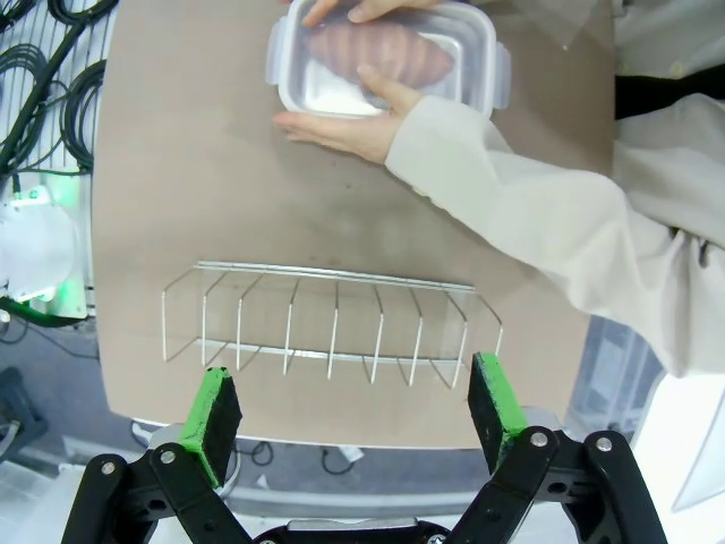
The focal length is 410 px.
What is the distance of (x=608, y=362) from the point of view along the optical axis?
138.4 cm

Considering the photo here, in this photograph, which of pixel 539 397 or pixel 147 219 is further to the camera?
pixel 539 397

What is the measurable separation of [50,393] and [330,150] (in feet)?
5.724

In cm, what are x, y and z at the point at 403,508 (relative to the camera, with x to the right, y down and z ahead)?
(17.3, 95.4, 154.4)

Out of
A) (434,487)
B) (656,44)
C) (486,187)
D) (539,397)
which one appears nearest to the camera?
(486,187)

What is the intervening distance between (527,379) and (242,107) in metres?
0.446

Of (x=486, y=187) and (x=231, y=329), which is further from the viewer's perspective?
(x=231, y=329)

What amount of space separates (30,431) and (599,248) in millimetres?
2048

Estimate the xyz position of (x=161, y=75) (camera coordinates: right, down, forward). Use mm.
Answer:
(-217, -220, 372)

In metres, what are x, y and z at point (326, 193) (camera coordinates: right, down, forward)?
(-0.036, -0.087, 0.411)

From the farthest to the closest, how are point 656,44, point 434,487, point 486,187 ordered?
point 434,487 > point 656,44 > point 486,187

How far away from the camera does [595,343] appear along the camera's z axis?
4.616ft

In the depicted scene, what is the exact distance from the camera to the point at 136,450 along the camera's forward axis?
1432 mm

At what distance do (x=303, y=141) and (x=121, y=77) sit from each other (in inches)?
9.00

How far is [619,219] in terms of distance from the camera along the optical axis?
25.8 centimetres

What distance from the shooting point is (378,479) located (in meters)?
1.525

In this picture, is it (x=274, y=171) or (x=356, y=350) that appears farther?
(x=356, y=350)

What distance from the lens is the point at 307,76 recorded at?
384 mm

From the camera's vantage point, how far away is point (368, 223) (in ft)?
1.376

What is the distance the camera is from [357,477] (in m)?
1.517

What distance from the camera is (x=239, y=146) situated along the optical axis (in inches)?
15.56

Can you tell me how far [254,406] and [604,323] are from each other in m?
1.380

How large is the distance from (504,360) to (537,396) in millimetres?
74
